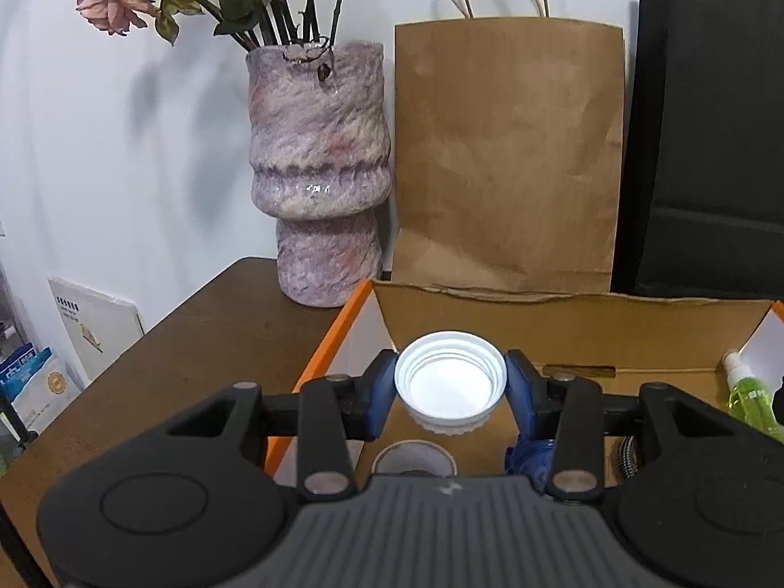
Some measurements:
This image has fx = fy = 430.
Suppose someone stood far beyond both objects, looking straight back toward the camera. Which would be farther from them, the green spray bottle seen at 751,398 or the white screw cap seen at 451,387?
The white screw cap.
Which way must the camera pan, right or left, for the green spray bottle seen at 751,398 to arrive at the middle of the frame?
Right.
